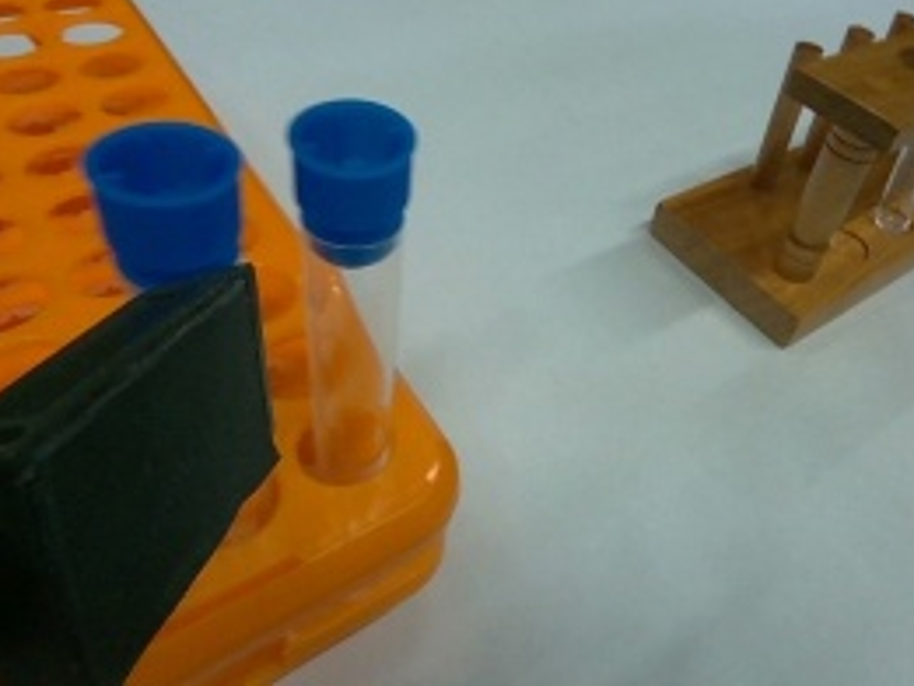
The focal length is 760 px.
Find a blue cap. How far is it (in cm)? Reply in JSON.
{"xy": [162, 169], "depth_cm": 8.8}
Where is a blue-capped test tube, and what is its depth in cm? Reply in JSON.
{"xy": [351, 138], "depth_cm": 10.2}
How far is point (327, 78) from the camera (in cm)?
32.9
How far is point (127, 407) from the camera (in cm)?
6.2
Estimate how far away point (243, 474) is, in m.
0.08
